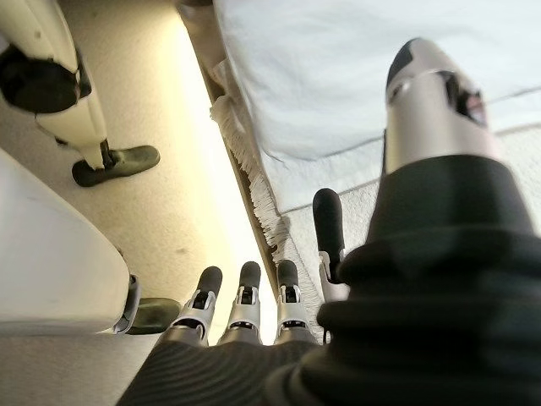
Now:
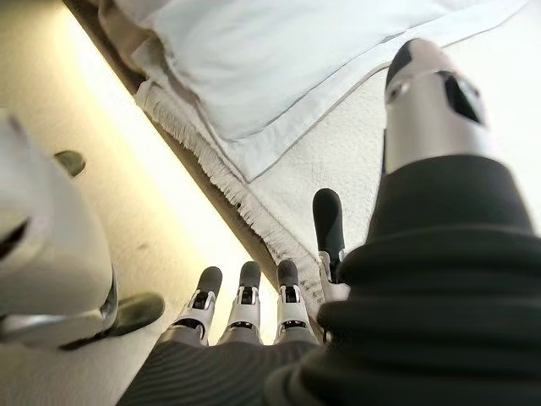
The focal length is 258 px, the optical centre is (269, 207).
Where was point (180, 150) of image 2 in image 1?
[237, 169]
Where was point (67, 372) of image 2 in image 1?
[82, 349]
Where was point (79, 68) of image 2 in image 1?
[179, 70]
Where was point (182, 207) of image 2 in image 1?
[229, 222]
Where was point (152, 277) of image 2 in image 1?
[181, 284]
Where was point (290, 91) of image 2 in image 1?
[367, 138]
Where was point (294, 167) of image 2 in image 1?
[349, 227]
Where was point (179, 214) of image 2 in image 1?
[225, 229]
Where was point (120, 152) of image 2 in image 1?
[190, 155]
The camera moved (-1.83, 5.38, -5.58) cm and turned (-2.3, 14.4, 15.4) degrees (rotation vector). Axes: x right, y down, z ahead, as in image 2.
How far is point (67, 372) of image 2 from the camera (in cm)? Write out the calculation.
Same point in image 1: (82, 349)
Lens distortion: small
Corrected for the turn = (82, 349) rotated by (2.3, -14.4, -15.4) degrees = (26, 429)
Parallax in y = 429 - 372 = 57 px
Pixels from centre = 429 - 207 = 222 px
Depth = (focal length * move down - pixels from centre * move ahead) / parallax = (258 * 5.38 - 222 * (-5.58)) / 57 = (1388.04 - (-1238.76)) / 57 = 2626.8 / 57 = 46.1 cm
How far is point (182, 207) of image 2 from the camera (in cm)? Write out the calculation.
Same point in image 1: (229, 222)
Lens distortion: small
Corrected for the turn = (229, 222) rotated by (2.3, -14.4, -15.4) degrees = (164, 232)
Parallax in y = 232 - 207 = 25 px
Pixels from centre = 232 - 207 = 25 px
Depth = (focal length * move down - pixels from centre * move ahead) / parallax = (258 * 5.38 - 25 * (-5.58)) / 25 = (1388.04 - (-139.5)) / 25 = 1527.54 / 25 = 61.1 cm
